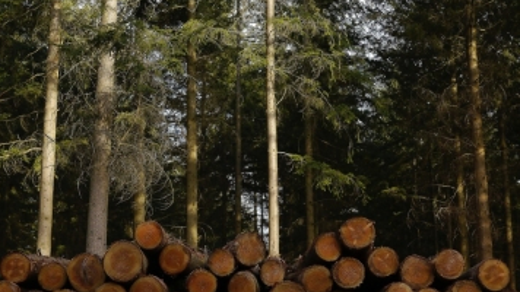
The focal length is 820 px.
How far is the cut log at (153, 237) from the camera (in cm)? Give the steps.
Endpoints: (134, 236), (168, 236)
Physical span ≈ 25.9 cm
Span in the image = 168 - 134 = 34 px
Depth = focal length × physical span / span in the image = 820 × 25.9 / 34 = 624.6 cm
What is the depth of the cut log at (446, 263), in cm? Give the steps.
Endpoints: (441, 251), (457, 279)
Physical span ≈ 24.4 cm
Span in the image = √((457 - 441)² + (279 - 251)²) = 32 px
Depth = focal length × physical span / span in the image = 820 × 24.4 / 32 = 625.2 cm
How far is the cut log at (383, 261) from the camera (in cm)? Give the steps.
Endpoints: (366, 263), (399, 263)
Physical span ≈ 24.9 cm
Span in the image = 399 - 366 = 33 px
Depth = focal length × physical span / span in the image = 820 × 24.9 / 33 = 618.7 cm
